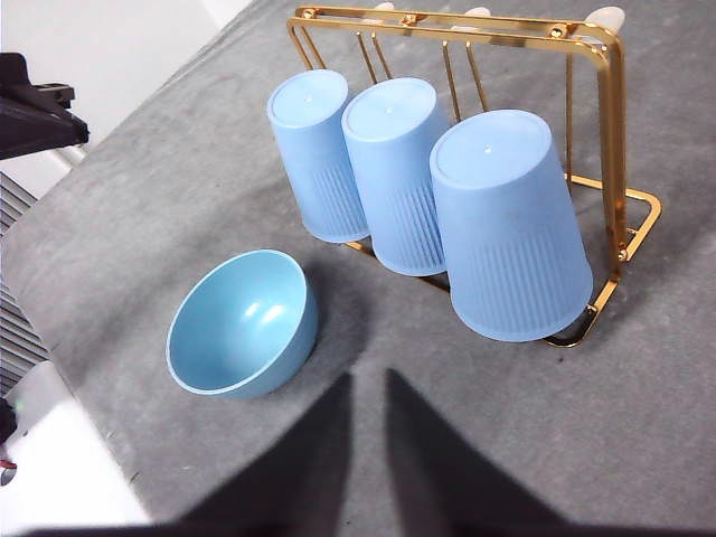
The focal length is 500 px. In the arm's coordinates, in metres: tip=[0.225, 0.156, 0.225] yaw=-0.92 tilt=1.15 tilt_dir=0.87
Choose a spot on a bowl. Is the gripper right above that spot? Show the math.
Bowl: at (241, 324)
Going straight down, the gripper lands: below the image
Error right in the image ≈ -0.195 m
Error up in the image ≈ 0.184 m
Image right, in the arm's axes = (cos(yaw), sin(yaw)) = (cos(-0.92), sin(-0.92)) = (0.606, -0.796)
Image up, in the arm's axes = (-sin(yaw), cos(yaw)) = (0.796, 0.606)
Move = error right * image right + error up * image up = -0.195 * (0.606, -0.796) + 0.184 * (0.796, 0.606) = (0.028, 0.267) m
New position = tip + move = (0.225, 0.156) + (0.028, 0.267) = (0.253, 0.423) m
Distance to move = sqrt(0.028^2 + 0.267^2) = 0.268 m
Lined up (within 0.02 m)? 0.268 >= 0.02, so no
